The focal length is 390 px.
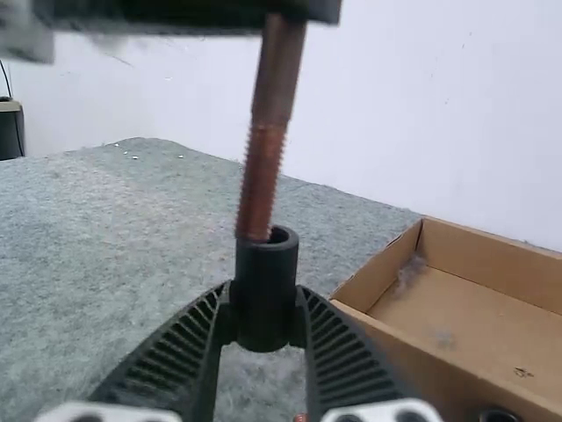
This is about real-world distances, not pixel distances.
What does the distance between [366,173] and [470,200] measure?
122 mm

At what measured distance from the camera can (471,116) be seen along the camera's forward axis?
0.409 metres

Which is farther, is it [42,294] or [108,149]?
[108,149]

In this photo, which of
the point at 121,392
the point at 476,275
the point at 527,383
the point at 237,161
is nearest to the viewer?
the point at 121,392

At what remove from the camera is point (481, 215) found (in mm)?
431

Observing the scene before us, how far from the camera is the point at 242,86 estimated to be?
0.563 m

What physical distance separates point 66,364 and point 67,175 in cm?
33.7

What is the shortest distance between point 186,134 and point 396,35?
368 mm

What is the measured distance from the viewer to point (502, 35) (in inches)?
14.70

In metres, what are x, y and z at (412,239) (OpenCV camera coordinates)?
(0.105, 0.024, 0.340)

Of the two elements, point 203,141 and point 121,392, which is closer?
point 121,392

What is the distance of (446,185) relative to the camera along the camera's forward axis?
1.451 ft

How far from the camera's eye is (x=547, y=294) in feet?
0.980

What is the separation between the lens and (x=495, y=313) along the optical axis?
29.5 cm

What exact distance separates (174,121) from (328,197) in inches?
12.68

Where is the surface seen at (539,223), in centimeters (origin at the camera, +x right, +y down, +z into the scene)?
(25.4, 1.2, 40.3)

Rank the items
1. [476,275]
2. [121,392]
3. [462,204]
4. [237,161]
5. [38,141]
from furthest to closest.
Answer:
1. [38,141]
2. [237,161]
3. [462,204]
4. [476,275]
5. [121,392]

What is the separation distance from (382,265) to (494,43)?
0.250 metres

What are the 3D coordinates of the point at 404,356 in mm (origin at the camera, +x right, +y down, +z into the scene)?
(59, 74, 204)

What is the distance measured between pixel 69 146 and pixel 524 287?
0.887 meters

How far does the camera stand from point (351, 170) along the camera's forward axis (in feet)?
1.644

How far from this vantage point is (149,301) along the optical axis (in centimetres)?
27.4

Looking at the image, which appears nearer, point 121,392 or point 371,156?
point 121,392
